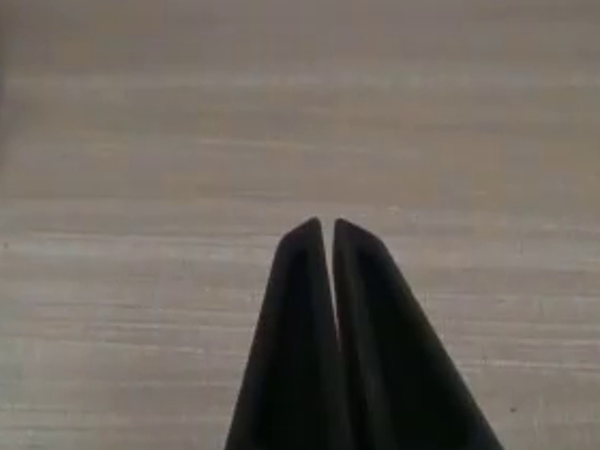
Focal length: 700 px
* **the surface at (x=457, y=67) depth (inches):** 19.1
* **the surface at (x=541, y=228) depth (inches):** 16.1
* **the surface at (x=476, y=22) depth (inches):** 20.1
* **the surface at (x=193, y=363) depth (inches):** 14.0
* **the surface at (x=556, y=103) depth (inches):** 18.3
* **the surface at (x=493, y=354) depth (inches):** 14.2
